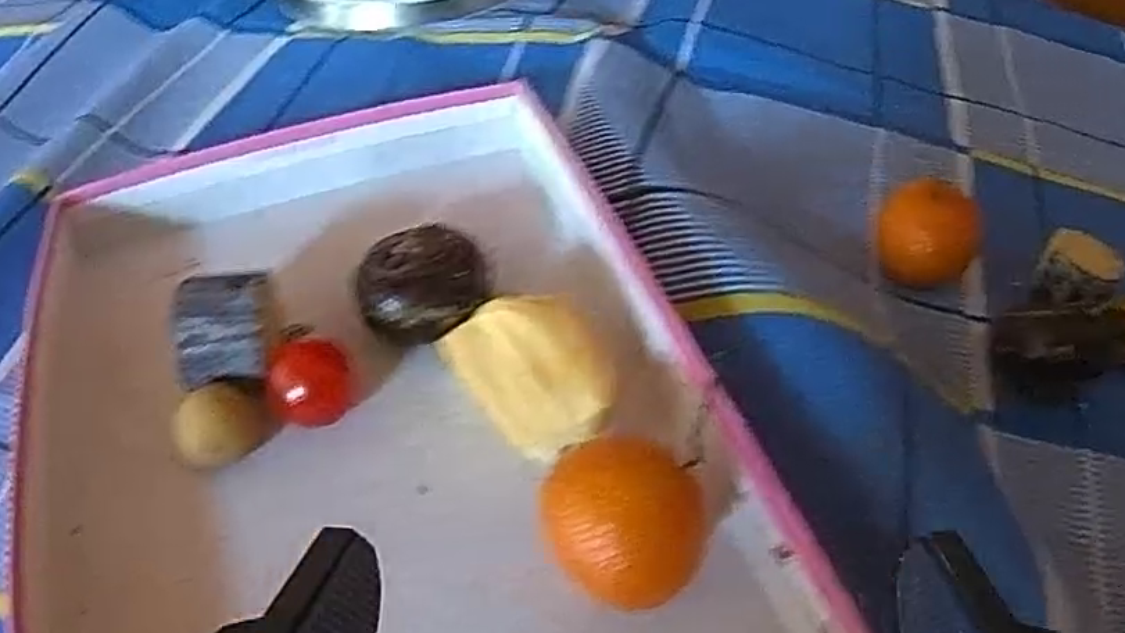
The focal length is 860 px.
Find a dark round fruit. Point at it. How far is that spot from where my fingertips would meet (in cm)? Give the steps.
Where the fingertips would meet: pixel (634, 533), depth ≈ 13.1 cm
Dark round fruit: pixel (423, 285), depth ≈ 24.7 cm
Ahead = object depth - fingertip depth = 24.7 - 13.1 = 11.6 cm
Right of the fingertips ≈ -6.3 cm
Down from the fingertips ≈ -4.2 cm
Total distance = √(ahead² + right² + down²) = √(11.6² + (-6.3)² + (-4.2)²) = 13.9 cm
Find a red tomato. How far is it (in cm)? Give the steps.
Position in the image: (310, 382)
Edge pixels: (312, 335), (312, 428)
Size in pixels = 428 - 335 = 93 px
Physical size ≈ 2.6 cm
Distance = focal length × physical size / size in pixels = 860 × 2.6 / 93 = 24.0 cm
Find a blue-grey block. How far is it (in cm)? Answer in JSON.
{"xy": [219, 325], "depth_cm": 22.0}
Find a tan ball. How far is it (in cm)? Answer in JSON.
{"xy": [214, 421], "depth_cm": 21.2}
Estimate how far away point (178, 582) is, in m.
0.196
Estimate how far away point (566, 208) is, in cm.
29.9
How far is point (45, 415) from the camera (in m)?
0.209
